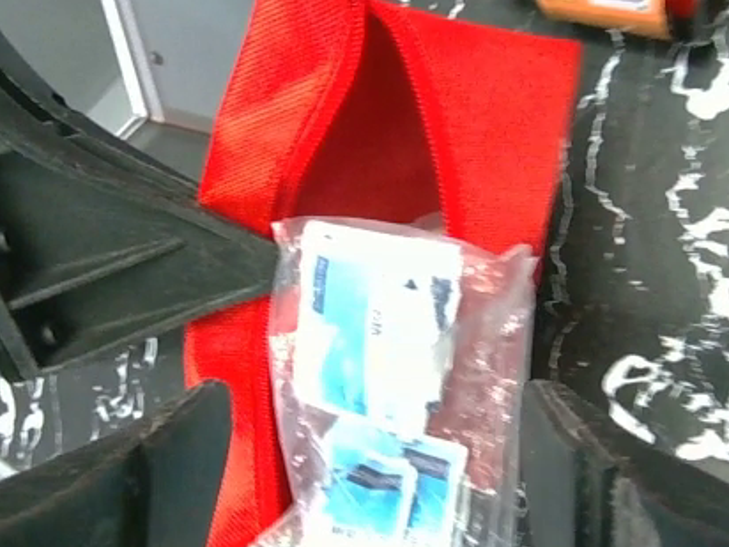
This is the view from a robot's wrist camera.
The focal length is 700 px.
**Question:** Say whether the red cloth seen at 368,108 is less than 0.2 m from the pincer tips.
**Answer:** Yes.

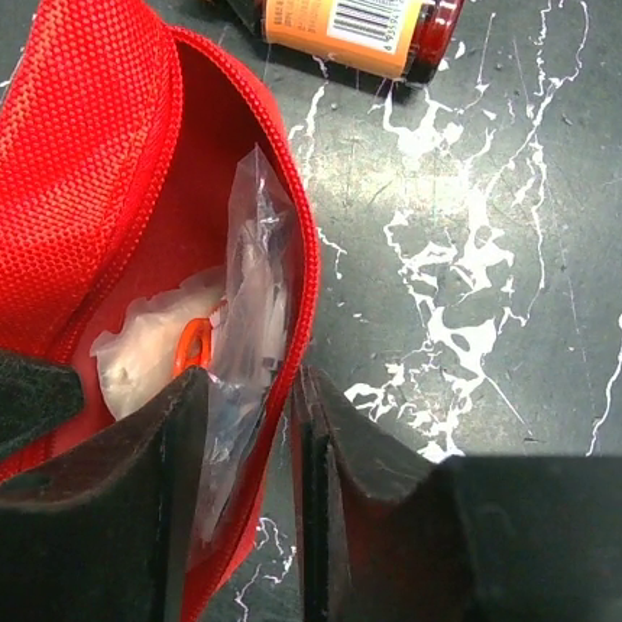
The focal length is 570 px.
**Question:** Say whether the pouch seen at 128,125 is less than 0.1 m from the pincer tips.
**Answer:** Yes.

